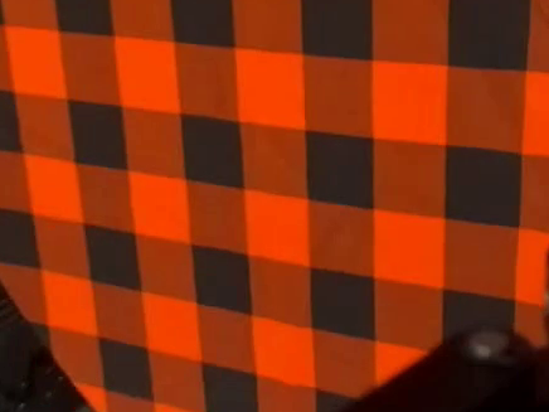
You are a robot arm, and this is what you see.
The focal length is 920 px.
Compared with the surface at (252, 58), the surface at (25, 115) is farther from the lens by 10.8 cm.
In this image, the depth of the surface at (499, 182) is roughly 45.3 cm.
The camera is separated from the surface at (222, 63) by 51.9 cm.
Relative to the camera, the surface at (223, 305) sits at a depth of 58.1 cm.
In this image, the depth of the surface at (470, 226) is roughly 47.0 cm.
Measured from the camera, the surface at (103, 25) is 55.5 cm away.
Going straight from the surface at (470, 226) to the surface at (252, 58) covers 14.8 cm.
